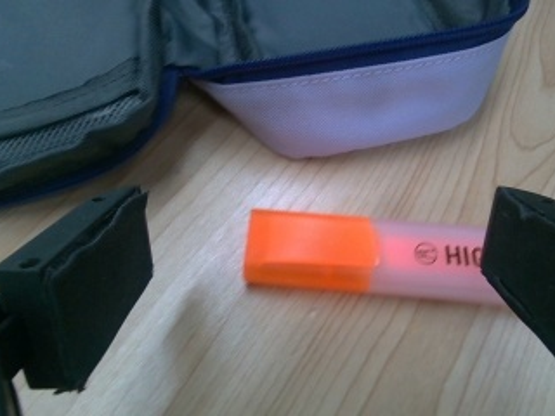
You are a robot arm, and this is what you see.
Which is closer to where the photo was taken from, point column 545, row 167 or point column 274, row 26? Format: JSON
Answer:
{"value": "point column 545, row 167"}
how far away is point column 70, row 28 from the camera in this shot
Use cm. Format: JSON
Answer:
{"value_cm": 14.4}
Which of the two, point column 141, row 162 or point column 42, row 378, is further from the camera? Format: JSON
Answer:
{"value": "point column 141, row 162"}
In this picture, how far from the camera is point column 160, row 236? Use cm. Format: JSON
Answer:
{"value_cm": 13.3}
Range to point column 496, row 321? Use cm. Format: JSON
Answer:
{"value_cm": 11.9}
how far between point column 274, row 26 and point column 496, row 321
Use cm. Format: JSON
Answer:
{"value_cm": 15.0}
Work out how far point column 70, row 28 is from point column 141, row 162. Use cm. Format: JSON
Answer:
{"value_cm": 5.7}
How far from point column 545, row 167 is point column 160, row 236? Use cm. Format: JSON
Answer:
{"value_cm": 15.3}
